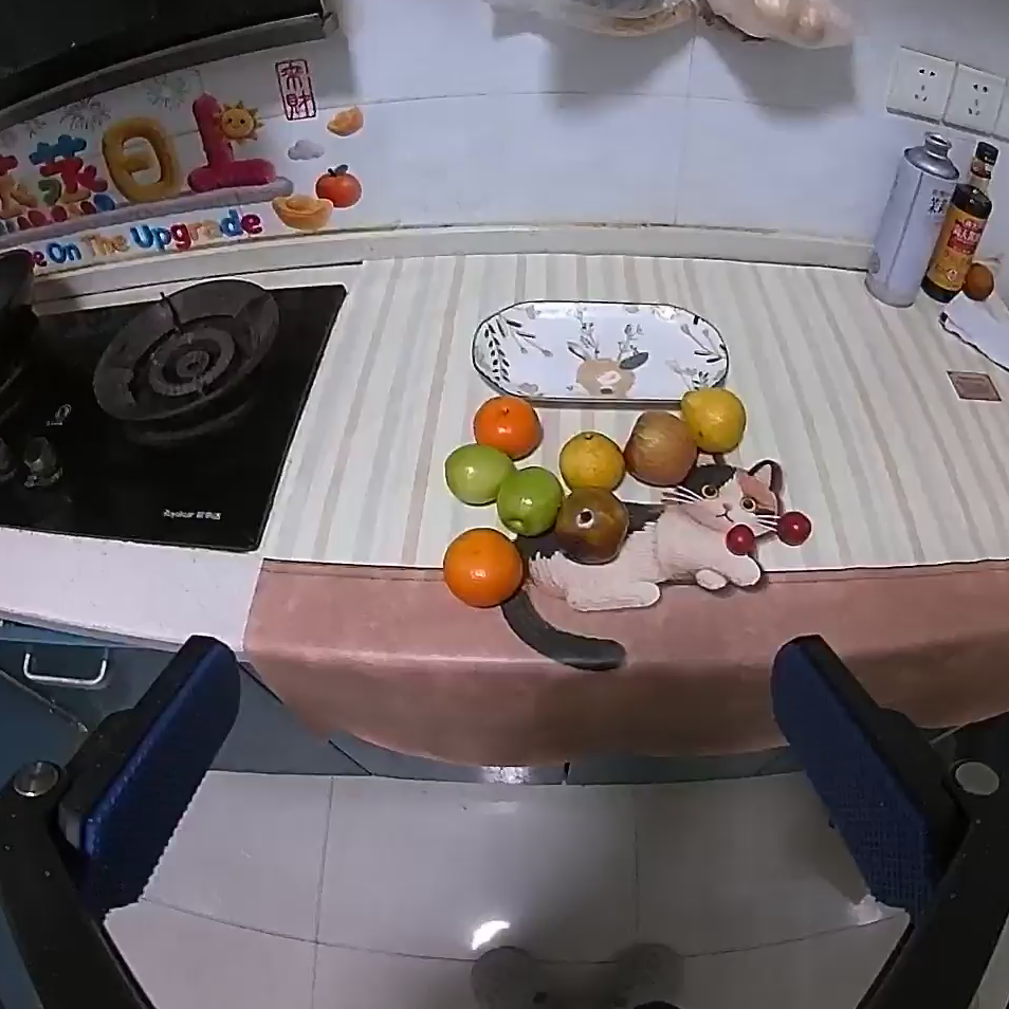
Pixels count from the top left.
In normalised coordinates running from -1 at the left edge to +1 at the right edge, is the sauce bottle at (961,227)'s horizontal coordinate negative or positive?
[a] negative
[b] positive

b

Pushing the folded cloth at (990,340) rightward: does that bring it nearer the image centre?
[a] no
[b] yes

a

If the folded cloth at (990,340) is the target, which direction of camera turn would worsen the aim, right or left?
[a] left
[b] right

a

